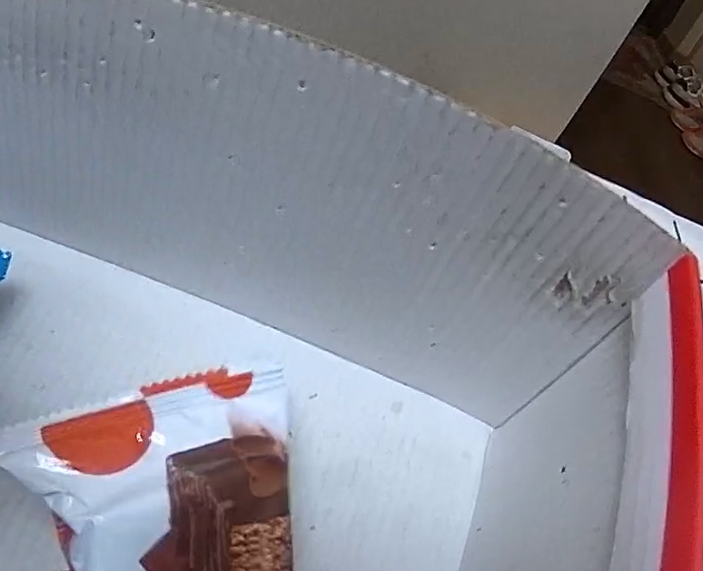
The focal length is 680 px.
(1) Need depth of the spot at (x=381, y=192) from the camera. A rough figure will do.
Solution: 18 cm from the camera.
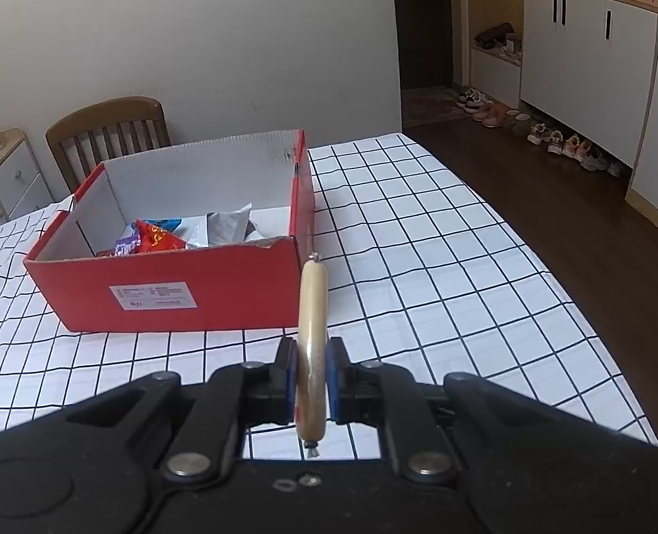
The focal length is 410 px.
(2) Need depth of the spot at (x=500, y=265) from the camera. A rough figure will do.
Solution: 41 cm from the camera.
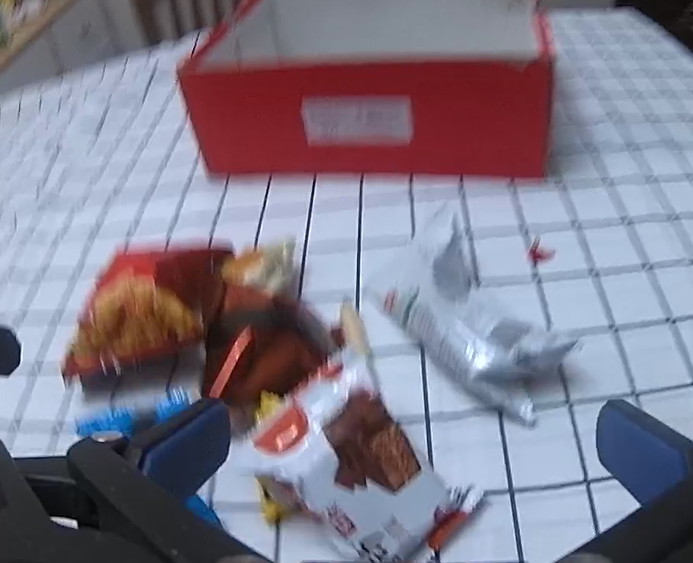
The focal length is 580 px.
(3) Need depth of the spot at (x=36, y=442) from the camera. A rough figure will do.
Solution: 32 cm from the camera.
